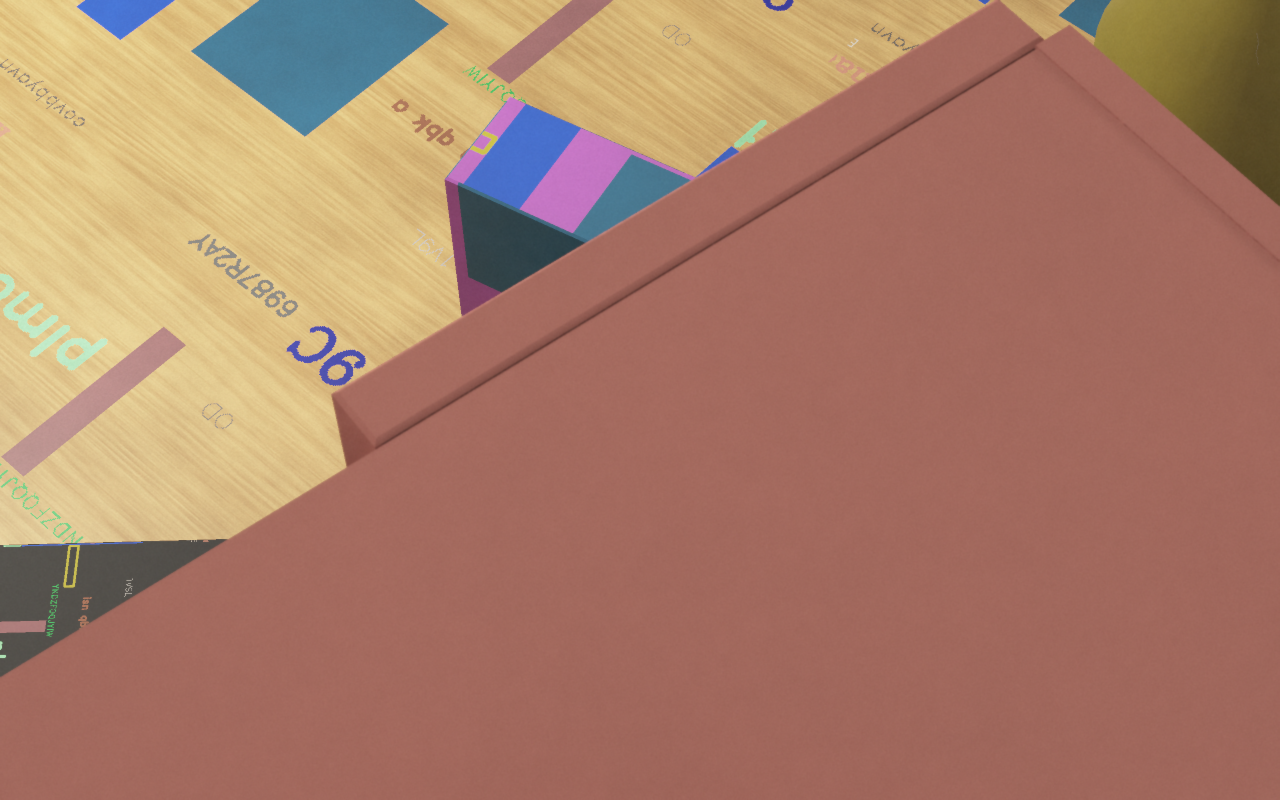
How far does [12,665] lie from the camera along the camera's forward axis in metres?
0.791

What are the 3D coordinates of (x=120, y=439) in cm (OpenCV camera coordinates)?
(-19.8, 1.5, 91.4)

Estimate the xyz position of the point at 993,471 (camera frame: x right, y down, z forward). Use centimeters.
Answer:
(6.0, 1.2, 40.6)

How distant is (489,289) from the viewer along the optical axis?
78.4 centimetres

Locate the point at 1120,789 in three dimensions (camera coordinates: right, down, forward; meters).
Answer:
(0.075, 0.061, 0.373)

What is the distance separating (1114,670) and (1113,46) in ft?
1.157

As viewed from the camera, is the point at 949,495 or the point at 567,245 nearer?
the point at 949,495

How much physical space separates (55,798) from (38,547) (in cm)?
45.7

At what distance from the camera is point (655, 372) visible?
418 mm

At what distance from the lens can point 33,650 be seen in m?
0.794

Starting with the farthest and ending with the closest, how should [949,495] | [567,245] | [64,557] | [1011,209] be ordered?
1. [64,557]
2. [567,245]
3. [1011,209]
4. [949,495]

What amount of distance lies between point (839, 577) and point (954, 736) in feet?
0.110

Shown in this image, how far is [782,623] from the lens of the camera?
0.390m

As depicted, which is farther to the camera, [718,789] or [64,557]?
[64,557]

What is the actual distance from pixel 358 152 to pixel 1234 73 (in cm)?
42.9

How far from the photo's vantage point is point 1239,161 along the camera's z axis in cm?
68.0

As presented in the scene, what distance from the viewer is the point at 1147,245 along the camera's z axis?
43.2cm

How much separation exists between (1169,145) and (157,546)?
1.526ft

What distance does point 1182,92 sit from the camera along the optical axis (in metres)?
0.679

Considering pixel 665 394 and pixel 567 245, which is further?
pixel 567 245

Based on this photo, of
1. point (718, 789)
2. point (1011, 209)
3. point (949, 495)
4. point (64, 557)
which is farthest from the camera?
point (64, 557)

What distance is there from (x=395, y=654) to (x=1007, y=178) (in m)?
0.145

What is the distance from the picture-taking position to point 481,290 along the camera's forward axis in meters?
0.787
